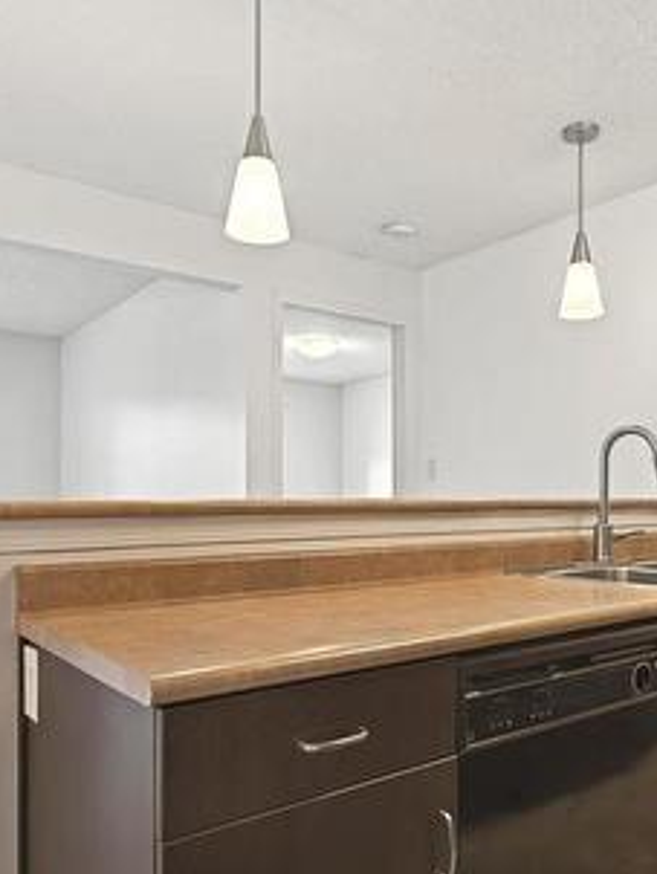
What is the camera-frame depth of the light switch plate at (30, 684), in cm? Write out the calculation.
Edge pixels: (31, 645), (30, 722)
Physical span across the view ≈ 13.2 cm
Span in the image = √((31 - 30)² + (722 - 645)²) = 77 px
Focal length ≈ 780 px
Distance = focal length · physical span / span in the image = 780 · 13.2 / 77 = 133.7 cm
